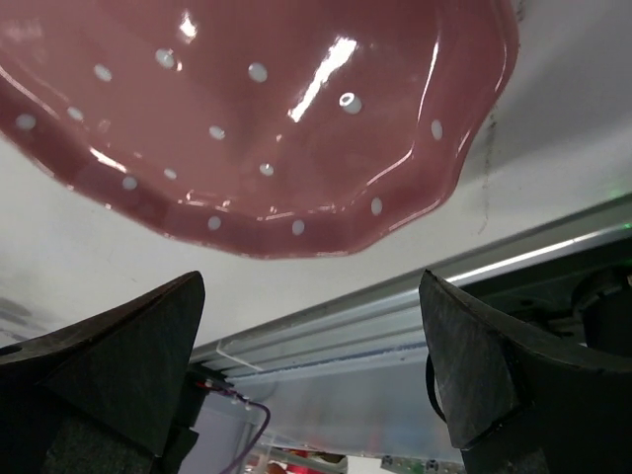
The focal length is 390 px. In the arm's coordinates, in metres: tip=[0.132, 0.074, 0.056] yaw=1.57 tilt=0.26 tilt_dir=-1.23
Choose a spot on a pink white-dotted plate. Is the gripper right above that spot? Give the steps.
Pink white-dotted plate: at (251, 127)
Where the gripper would land: (333, 207)
Error right in the image ≈ -0.033 m
Error up in the image ≈ 0.036 m
Image right, in the arm's axes = (cos(yaw), sin(yaw)) = (cos(1.57), sin(1.57)) = (0.001, 1.000)
Image up, in the arm's axes = (-sin(yaw), cos(yaw)) = (-1.000, 0.001)
Move = error right × image right + error up × image up = -0.033 × (0.001, 1.000) + 0.036 × (-1.000, 0.001) = (-0.036, -0.033) m
New position = tip + move = (0.132, 0.074) + (-0.036, -0.033) = (0.096, 0.041) m
Length of the move = √((-0.036)² + (-0.033)²) = 0.049 m
Lined up (within 0.02 m)? 0.049 ≥ 0.02, so no
